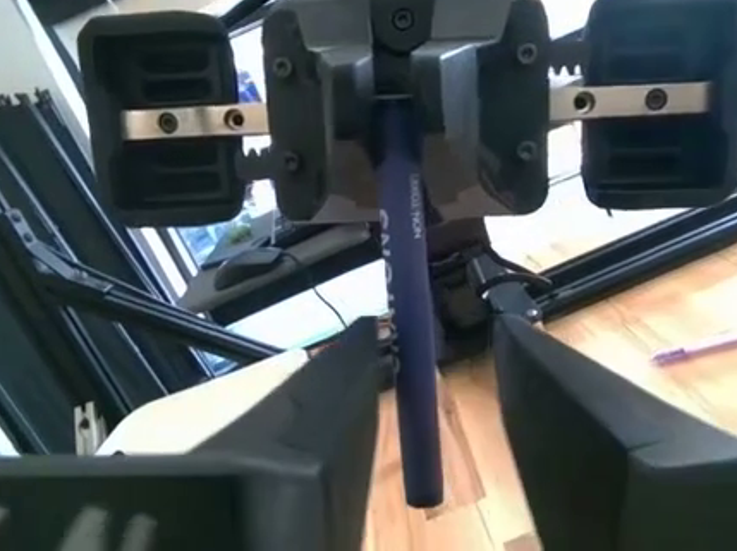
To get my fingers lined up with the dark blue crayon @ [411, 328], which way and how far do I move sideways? Left: 0.6 cm
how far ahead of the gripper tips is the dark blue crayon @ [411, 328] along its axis 0.8 cm
